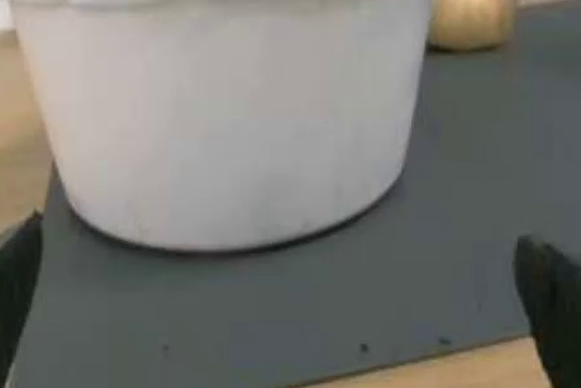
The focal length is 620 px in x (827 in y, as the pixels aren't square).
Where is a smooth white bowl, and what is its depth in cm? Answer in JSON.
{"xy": [229, 85], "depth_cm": 22.8}
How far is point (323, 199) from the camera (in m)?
0.27
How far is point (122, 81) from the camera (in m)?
0.23
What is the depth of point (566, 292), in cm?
10.4
